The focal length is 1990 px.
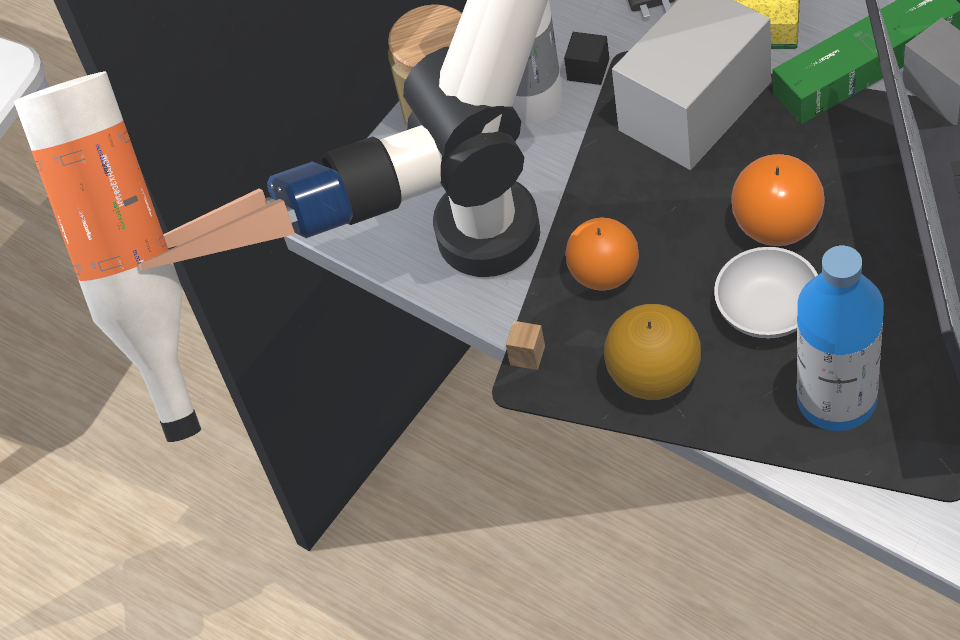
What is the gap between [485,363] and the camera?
8.883 feet

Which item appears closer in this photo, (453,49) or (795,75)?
(453,49)

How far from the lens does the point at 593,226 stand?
5.686 feet

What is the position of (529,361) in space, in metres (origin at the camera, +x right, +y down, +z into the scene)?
(0.043, 0.036, 1.719)

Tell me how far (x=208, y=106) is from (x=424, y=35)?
26.9 cm

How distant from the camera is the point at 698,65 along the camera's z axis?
1.776 m

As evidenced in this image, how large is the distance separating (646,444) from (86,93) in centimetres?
122.7

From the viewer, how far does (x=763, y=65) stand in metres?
1.836

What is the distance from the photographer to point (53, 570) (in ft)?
8.586

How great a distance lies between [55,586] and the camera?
2.603m

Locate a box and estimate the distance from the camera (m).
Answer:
[692, 77], 1.769 m

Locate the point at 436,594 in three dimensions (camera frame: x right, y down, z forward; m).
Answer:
(-0.055, 0.348, 2.526)

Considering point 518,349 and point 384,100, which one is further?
point 384,100

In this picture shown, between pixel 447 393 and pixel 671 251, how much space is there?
94.9cm

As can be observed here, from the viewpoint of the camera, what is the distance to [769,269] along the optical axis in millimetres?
1743

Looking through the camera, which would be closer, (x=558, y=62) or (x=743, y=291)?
(x=743, y=291)

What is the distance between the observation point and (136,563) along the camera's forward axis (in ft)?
8.552

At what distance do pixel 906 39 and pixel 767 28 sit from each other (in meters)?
0.134

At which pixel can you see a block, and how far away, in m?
(525, 345), 1.703 m
